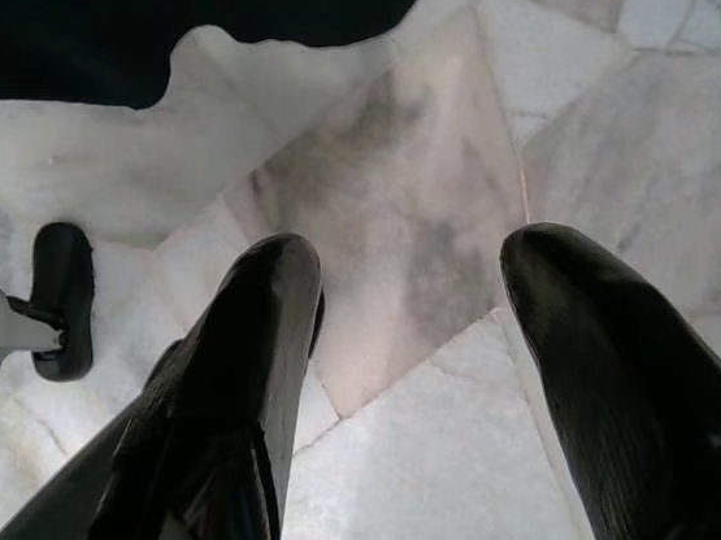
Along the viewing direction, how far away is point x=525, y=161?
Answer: 64.3 centimetres
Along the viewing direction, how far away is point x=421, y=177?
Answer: 63.8 centimetres
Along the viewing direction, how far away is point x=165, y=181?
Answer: 62.4 centimetres
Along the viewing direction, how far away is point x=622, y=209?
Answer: 65.5 centimetres
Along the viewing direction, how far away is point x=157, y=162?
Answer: 62.2 centimetres
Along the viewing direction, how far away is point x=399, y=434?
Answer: 66.5 centimetres
